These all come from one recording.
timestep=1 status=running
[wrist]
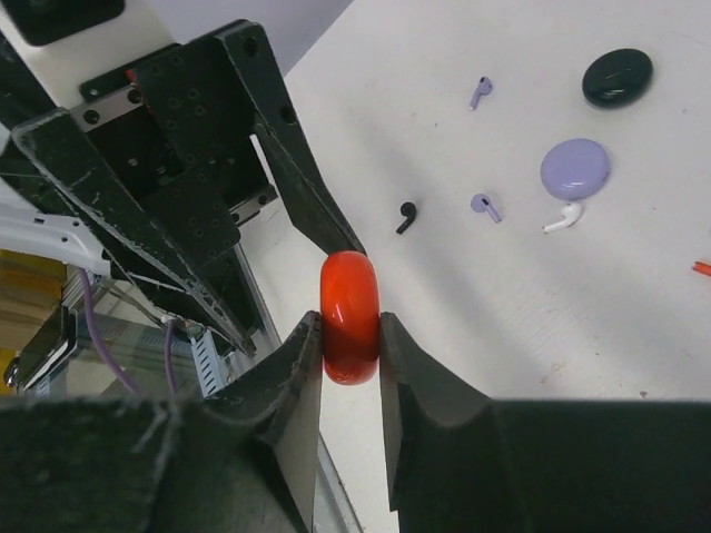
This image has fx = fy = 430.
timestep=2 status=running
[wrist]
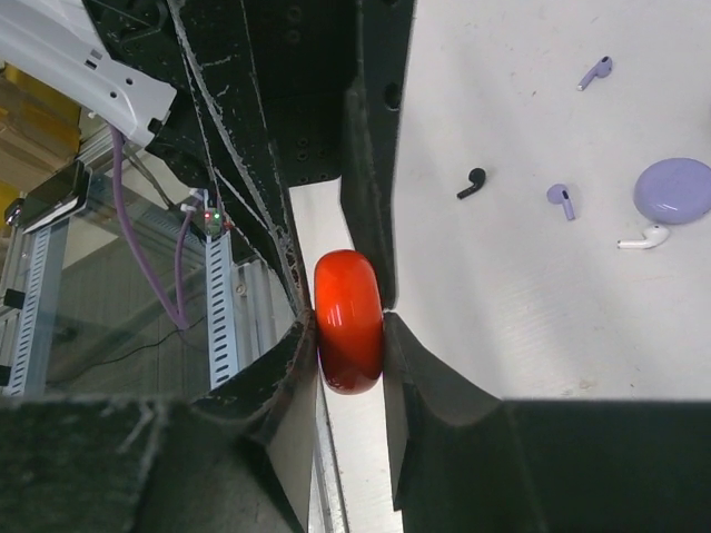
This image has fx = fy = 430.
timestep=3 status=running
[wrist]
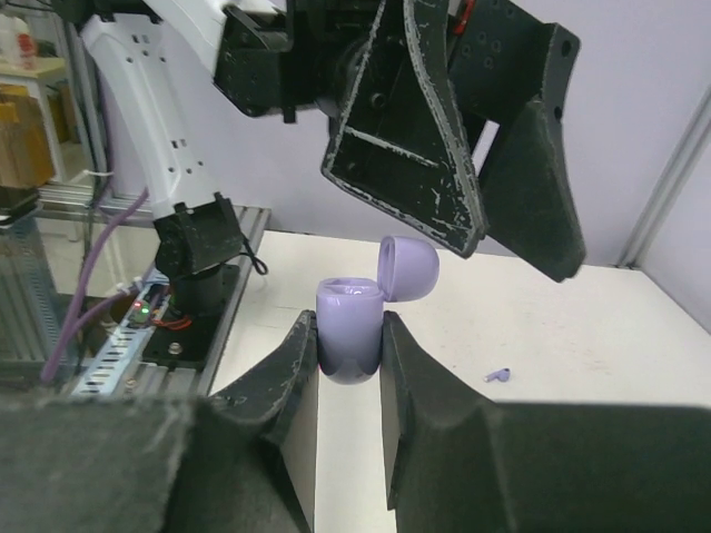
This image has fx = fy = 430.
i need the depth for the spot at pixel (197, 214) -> 17.9 in
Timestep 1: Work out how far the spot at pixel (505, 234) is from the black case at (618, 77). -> 5.8 in
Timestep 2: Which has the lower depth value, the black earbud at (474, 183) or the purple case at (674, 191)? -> the purple case
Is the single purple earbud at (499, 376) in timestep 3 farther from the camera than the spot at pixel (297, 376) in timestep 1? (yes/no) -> yes
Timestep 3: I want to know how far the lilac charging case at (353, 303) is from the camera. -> 4.7 in
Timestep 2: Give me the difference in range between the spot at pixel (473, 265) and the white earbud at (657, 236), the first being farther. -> 2.5 in
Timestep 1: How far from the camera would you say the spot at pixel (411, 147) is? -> 18.0 in
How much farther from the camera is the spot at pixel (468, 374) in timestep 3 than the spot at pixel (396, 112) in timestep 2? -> 13.9 in
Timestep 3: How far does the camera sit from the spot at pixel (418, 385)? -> 3.3 in
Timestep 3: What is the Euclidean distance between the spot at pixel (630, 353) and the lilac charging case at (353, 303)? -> 24.1 in
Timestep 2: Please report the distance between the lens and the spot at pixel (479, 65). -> 17.6 in
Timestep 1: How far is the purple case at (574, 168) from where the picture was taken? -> 13.0 in
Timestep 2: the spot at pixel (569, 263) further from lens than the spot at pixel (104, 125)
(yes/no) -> no
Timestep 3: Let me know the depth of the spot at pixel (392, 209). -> 6.8 in
